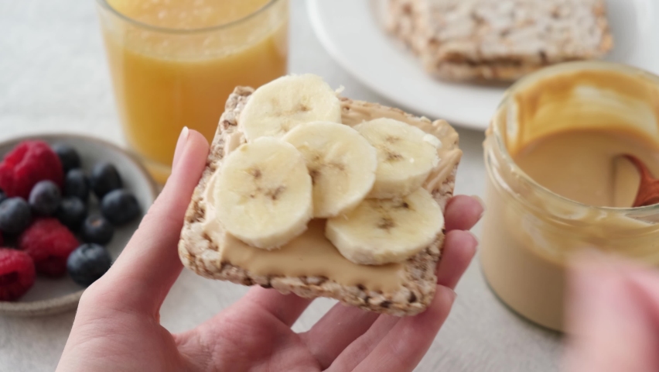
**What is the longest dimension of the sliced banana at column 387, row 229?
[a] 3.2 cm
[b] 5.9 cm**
a

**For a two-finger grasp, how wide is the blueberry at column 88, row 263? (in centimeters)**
1.5 cm

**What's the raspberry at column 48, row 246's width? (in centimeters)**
2.1 cm

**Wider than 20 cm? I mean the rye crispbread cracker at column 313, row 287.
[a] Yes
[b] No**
b

